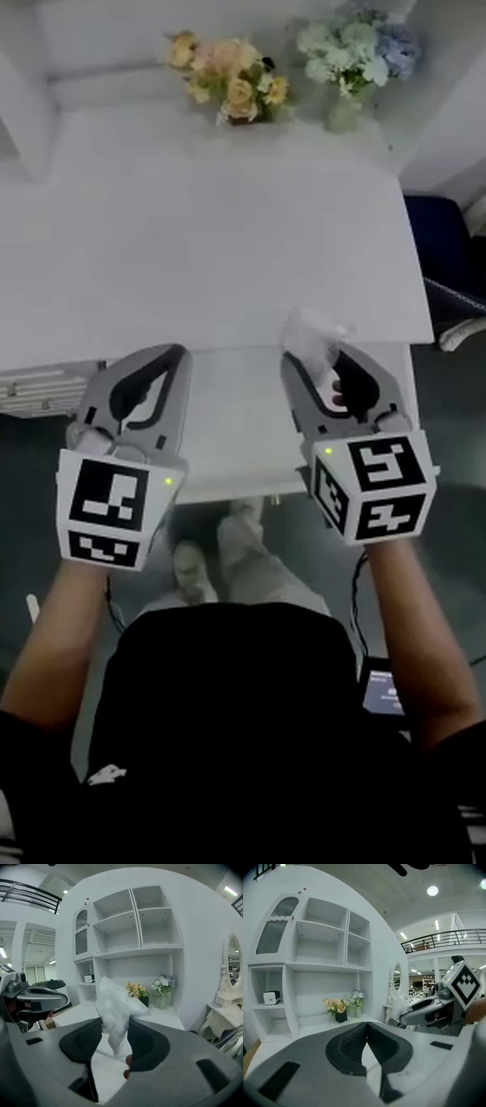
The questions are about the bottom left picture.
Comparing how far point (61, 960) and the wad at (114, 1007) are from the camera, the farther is point (61, 960).
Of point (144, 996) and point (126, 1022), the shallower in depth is point (126, 1022).
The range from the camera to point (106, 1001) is 4.0 inches.
